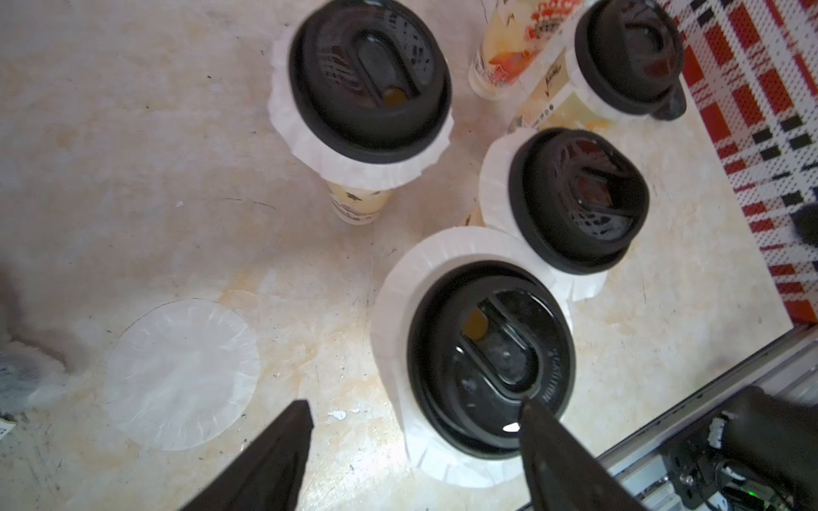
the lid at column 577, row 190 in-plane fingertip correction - right by 0.092 meters; up by 0.044 meters
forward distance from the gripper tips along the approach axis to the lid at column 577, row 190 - 0.096 meters
